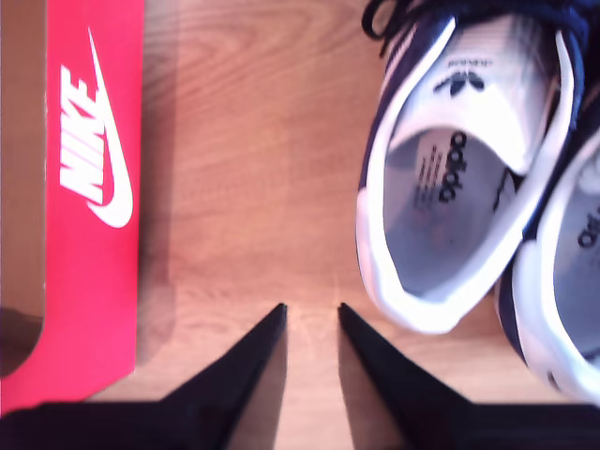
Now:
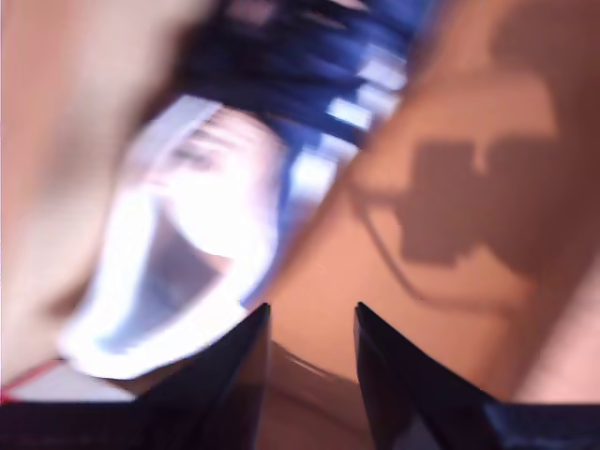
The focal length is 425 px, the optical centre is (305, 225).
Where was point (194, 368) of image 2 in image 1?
on the gripper
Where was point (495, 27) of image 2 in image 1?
out of view
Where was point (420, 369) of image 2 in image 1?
on the gripper
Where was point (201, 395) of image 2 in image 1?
on the gripper
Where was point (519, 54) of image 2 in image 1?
out of view
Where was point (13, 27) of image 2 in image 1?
out of view
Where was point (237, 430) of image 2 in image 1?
on the gripper
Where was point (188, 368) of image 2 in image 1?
on the gripper
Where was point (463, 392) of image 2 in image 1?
on the gripper
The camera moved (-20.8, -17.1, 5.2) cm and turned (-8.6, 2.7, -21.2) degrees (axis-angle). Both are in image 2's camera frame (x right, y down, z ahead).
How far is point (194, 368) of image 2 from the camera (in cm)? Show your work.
Same point in image 1: it moves with the camera, so can't triangulate
Depth ≈ 9.0 cm
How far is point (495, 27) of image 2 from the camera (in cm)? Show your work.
Same point in image 1: out of view, so can't triangulate
Depth ≈ 22.2 cm
